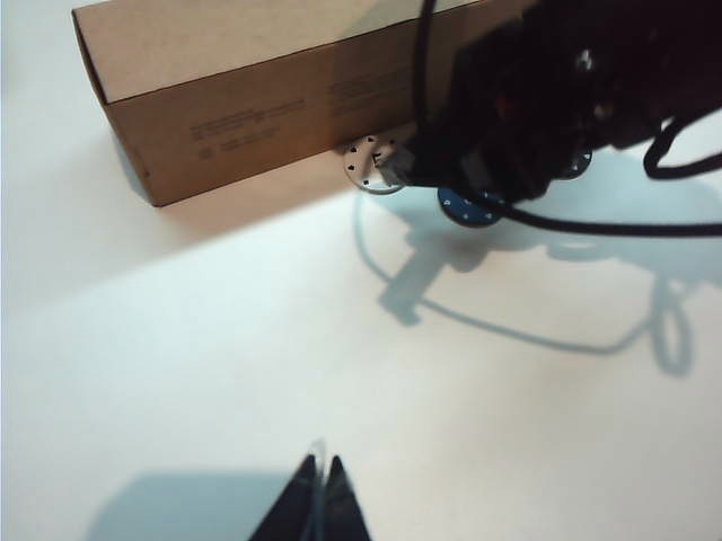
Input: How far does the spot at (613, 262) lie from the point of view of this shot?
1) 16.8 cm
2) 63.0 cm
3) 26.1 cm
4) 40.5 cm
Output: 3
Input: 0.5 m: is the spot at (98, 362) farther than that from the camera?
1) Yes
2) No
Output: 2
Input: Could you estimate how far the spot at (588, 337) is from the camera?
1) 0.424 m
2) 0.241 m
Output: 2
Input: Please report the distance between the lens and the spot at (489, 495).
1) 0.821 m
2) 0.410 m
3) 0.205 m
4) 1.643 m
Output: 3
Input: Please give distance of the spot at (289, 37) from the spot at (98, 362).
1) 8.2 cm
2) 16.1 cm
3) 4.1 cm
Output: 2
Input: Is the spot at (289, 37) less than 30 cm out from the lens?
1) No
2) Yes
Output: 2
